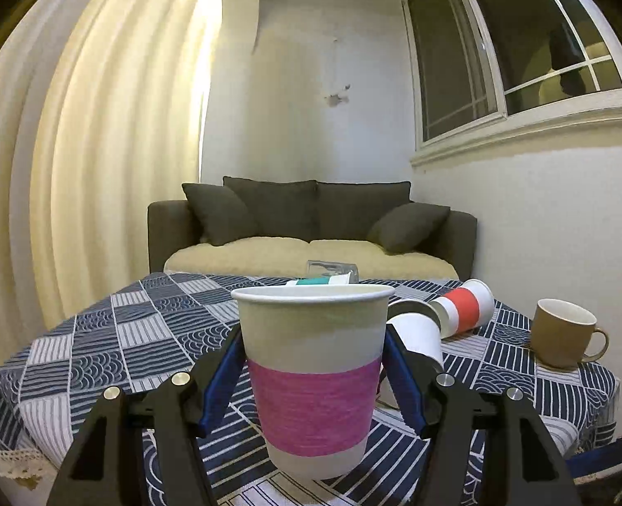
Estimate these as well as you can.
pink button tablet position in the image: Not visible.
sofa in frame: Yes.
